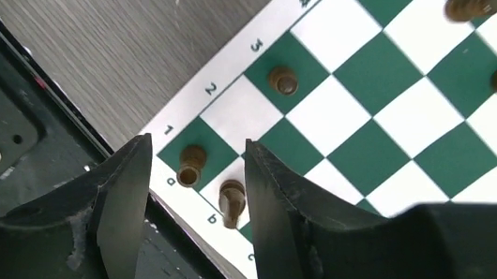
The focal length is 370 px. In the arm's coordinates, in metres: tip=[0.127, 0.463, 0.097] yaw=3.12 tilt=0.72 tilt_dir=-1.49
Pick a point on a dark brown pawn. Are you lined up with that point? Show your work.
Dark brown pawn: pixel (462, 7)
Going straight down, the gripper lands at: (209, 113)
Offset right in the image: about 0.134 m
Offset up in the image: about 0.062 m
Image right, in the arm's axes = (cos(yaw), sin(yaw)) = (cos(3.12), sin(3.12)) = (-1.000, 0.022)
Image up, in the arm's axes = (-sin(yaw), cos(yaw)) = (-0.022, -1.000)
Move = offset right * image right + offset up * image up = 0.134 * (-1.000, 0.022) + 0.062 * (-0.022, -1.000) = (-0.135, -0.059) m
New position = tip + move = (0.127, 0.463) + (-0.135, -0.059) = (-0.008, 0.404) m
Distance to move = sqrt((-0.135)^2 + (-0.059)^2) = 0.147 m
Lined up (within 0.02 m)? 0.147 >= 0.02, so no
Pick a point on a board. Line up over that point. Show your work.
Board: pixel (390, 123)
Going straight down, the gripper lands at: (209, 113)
Offset right in the image: about 0.108 m
Offset up in the image: about -0.005 m
Image right, in the arm's axes = (cos(yaw), sin(yaw)) = (cos(3.12), sin(3.12)) = (-1.000, 0.022)
Image up, in the arm's axes = (-sin(yaw), cos(yaw)) = (-0.022, -1.000)
Move = offset right * image right + offset up * image up = 0.108 * (-1.000, 0.022) + (-0.005) * (-0.022, -1.000) = (-0.108, 0.007) m
New position = tip + move = (0.127, 0.463) + (-0.108, 0.007) = (0.019, 0.470) m
Distance to move = sqrt((-0.108)^2 + 0.007^2) = 0.108 m
Lined up before moving (within 0.02 m)? 0.108 >= 0.02, so no
